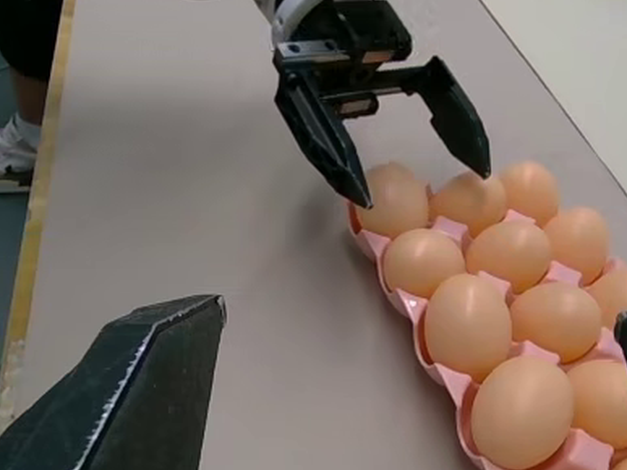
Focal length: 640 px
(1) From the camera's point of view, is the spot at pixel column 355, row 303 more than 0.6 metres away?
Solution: No
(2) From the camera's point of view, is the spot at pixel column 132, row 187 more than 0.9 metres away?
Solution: No
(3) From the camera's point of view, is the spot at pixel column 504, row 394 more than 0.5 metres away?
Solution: No
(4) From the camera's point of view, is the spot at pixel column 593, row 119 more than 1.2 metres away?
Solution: No
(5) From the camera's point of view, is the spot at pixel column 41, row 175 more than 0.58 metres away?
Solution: No
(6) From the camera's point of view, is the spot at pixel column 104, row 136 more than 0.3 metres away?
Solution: Yes
